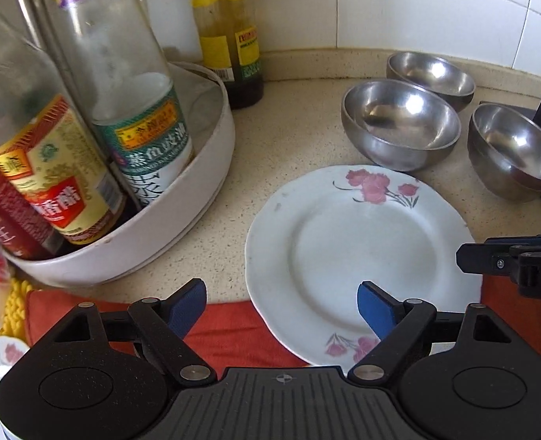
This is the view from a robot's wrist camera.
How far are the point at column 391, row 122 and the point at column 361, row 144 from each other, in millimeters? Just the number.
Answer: 61
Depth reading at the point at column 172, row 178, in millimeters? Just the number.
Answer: 201
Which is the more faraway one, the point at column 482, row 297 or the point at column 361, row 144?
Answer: point at column 361, row 144
